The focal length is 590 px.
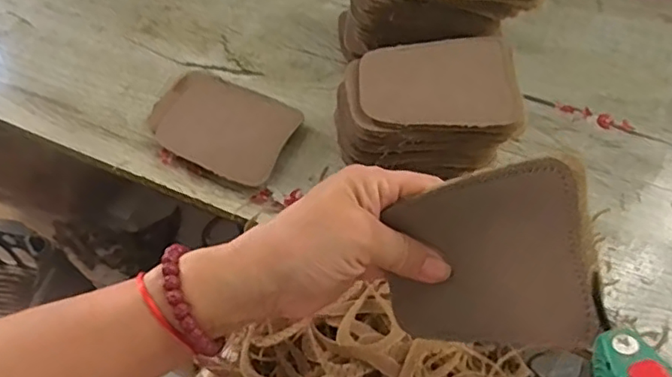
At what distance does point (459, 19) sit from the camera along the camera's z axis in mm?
509

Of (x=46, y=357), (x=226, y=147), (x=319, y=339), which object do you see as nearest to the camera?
(x=46, y=357)

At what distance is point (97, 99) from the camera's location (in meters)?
0.568

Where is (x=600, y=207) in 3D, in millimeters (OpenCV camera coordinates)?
(220, 16, 493)

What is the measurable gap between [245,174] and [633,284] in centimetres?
32.3

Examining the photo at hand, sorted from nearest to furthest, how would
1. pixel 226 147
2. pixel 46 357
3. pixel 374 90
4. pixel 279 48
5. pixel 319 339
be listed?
pixel 46 357
pixel 319 339
pixel 374 90
pixel 226 147
pixel 279 48

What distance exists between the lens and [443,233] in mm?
312

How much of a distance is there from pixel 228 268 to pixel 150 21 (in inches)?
16.63

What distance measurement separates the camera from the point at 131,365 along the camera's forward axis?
0.968ft

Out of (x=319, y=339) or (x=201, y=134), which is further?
(x=201, y=134)

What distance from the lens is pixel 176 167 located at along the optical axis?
20.63 inches

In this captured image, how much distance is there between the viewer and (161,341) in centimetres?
29.6

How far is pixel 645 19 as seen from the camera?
61.2cm

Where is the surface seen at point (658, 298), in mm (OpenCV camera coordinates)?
(247, 84, 454)

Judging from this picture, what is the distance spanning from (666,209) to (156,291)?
41.7 cm

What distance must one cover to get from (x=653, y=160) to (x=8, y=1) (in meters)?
0.669

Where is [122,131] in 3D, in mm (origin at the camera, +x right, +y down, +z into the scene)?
(-196, -52, 543)

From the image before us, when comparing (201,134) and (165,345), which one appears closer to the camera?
(165,345)

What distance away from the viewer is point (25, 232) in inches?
24.52

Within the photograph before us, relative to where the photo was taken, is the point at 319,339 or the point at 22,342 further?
the point at 319,339

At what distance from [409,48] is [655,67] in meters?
0.268

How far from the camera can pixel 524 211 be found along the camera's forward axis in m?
0.282

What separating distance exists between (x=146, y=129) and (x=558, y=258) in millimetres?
393
